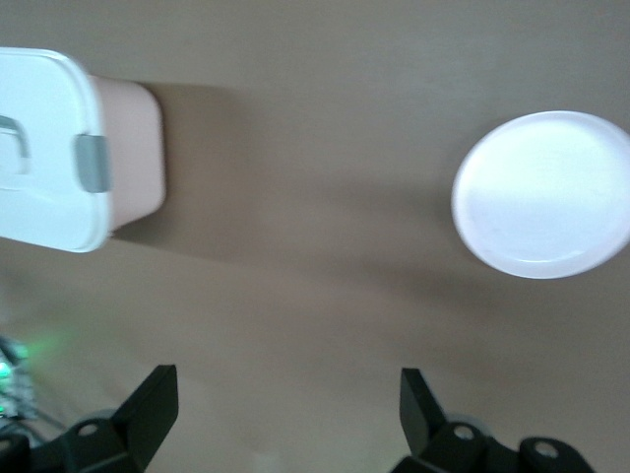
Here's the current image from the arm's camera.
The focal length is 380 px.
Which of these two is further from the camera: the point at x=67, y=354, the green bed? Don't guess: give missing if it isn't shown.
missing
In terms of distance to the camera, which is greater: the point at x=283, y=330 or the box? Don't guess: give missing if it isn't shown.
The point at x=283, y=330.
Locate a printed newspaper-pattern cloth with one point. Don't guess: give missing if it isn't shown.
missing
pale pink plate visible? Answer yes or no.
Yes.
